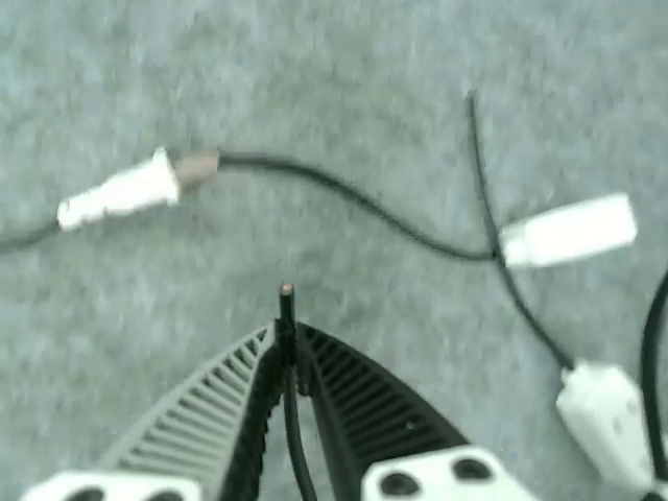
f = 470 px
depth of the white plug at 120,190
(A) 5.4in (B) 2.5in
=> (A)
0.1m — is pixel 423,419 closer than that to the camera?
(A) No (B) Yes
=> (B)
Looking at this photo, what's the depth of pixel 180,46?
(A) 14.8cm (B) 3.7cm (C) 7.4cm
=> (A)
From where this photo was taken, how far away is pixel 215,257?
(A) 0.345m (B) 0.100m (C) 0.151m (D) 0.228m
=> (C)
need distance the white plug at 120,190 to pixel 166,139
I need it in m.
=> 0.022m
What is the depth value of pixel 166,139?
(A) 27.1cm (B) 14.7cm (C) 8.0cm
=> (B)
